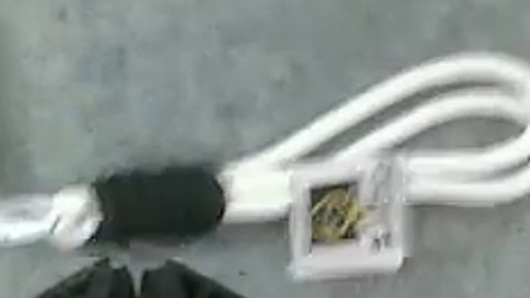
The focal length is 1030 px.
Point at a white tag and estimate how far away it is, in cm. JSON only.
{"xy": [346, 205], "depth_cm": 25.3}
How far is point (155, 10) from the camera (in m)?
0.253
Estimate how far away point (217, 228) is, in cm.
24.9
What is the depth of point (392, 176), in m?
0.256
